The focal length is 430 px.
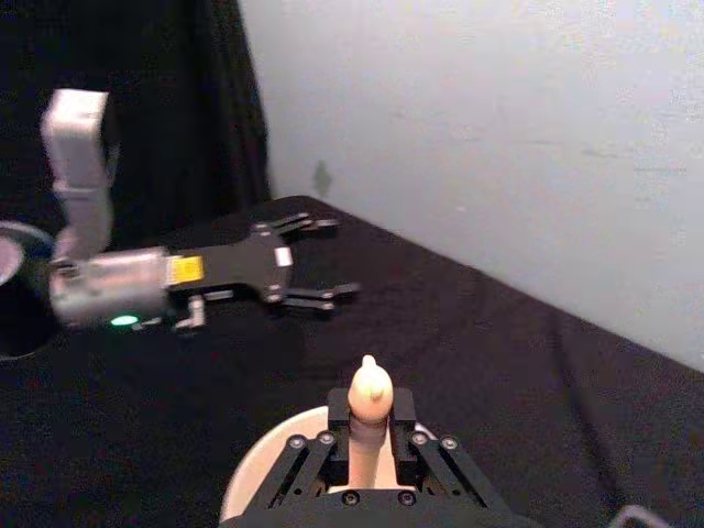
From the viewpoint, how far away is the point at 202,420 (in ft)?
1.24

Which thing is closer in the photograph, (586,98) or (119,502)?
(119,502)

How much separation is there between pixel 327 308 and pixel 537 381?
20.8 cm

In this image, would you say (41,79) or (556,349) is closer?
(556,349)

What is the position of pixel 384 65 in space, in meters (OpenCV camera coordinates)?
(0.047, -0.267, 0.579)

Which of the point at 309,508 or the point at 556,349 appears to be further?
the point at 556,349

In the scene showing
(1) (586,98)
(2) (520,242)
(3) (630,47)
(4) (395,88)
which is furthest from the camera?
(4) (395,88)

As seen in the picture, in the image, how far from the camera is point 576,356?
0.41 metres

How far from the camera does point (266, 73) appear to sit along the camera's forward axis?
83.9cm

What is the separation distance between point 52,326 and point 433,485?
307mm

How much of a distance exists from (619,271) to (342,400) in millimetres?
383

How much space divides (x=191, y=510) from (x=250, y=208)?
60.2 centimetres

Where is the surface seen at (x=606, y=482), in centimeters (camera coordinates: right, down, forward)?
(18.2, 15.5, 30.4)

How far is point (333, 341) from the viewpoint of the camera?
465 mm

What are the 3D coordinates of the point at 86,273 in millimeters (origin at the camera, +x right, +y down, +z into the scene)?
(-190, 6, 310)

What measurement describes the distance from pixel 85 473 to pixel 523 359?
0.39 m

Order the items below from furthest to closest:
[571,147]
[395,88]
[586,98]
1. [395,88]
2. [571,147]
3. [586,98]

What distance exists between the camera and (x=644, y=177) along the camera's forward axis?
1.229 feet

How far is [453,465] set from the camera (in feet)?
0.41

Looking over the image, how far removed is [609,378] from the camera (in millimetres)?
385

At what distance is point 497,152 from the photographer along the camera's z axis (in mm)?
486

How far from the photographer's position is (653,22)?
33.2cm

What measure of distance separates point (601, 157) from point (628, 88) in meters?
0.06
